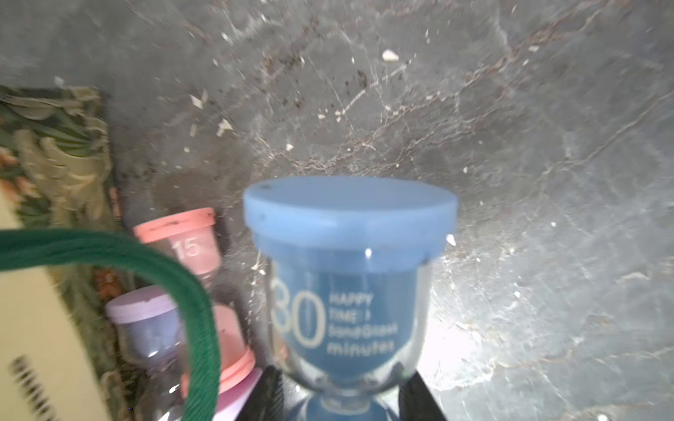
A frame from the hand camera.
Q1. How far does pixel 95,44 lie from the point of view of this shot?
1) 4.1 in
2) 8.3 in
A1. 2)

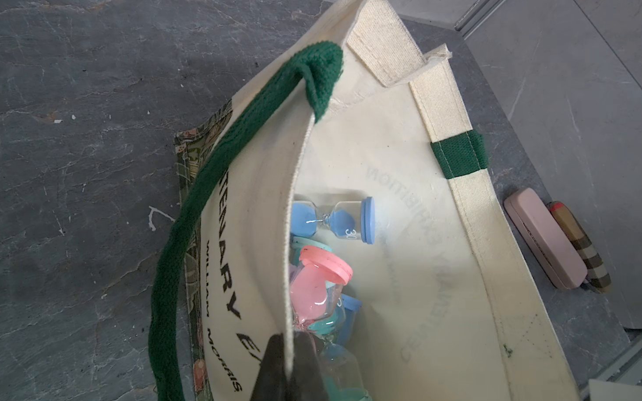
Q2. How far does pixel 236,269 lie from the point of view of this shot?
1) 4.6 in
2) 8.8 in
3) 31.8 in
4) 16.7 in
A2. 1)

